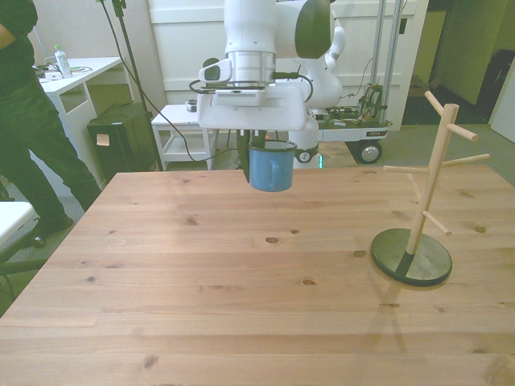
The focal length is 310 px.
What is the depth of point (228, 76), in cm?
51.6
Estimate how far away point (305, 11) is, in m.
0.528
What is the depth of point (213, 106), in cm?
56.0
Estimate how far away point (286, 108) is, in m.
0.525
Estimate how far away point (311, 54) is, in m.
0.562
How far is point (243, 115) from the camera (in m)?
0.549
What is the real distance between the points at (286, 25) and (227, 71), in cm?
13.7
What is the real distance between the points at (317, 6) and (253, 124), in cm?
22.1
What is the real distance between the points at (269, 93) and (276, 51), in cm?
10.8
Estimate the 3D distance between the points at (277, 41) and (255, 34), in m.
0.081
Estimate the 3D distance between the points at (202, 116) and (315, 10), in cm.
26.2
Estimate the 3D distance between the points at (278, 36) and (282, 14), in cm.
3.4
